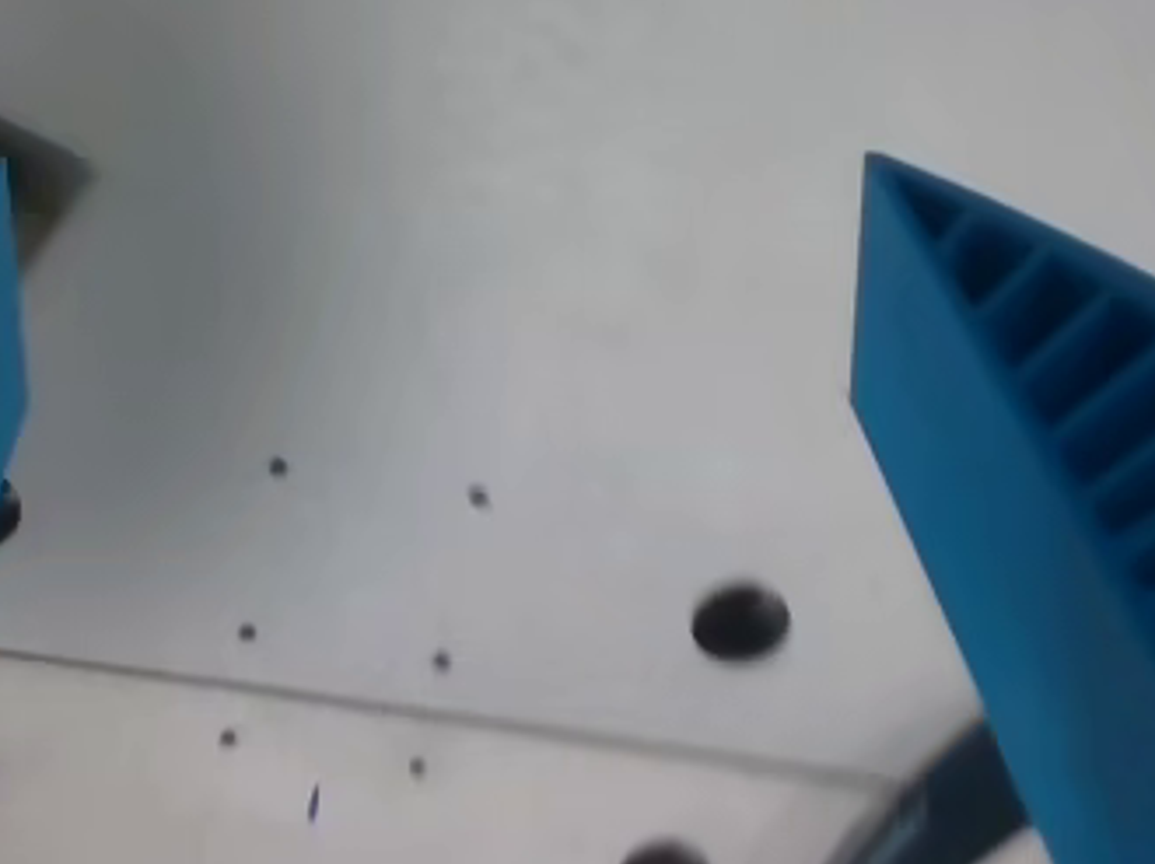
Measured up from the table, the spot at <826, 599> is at 0.0 centimeters.
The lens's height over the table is 31.4 centimeters.
